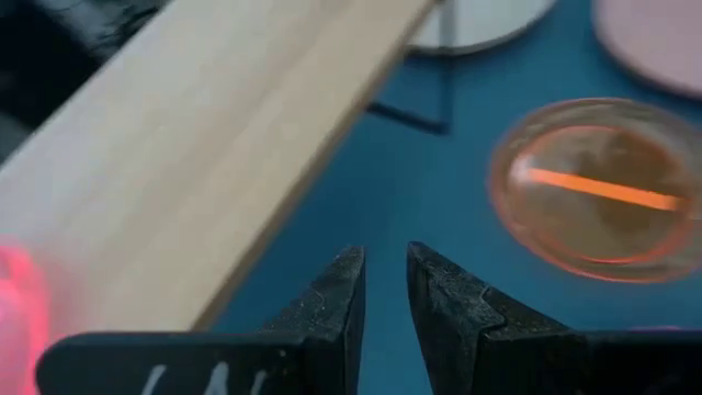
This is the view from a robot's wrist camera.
**Question:** To move away from the pink plate located at <649, 29>, should the gripper go up or down in the image?
**Answer:** down

**Question:** Vertical direction only, in the image: which way is the pink plate located at <649, 29> from the translucent orange plate located at <596, 182>, up or down?
**Answer:** up

**Question:** In the photo, do the fingertips sit to the right or to the left of the pink plate located at <649, 29>?
**Answer:** left

**Question:** In the camera view, which horizontal direction from the gripper is the translucent orange plate located at <596, 182> in?
**Answer:** right

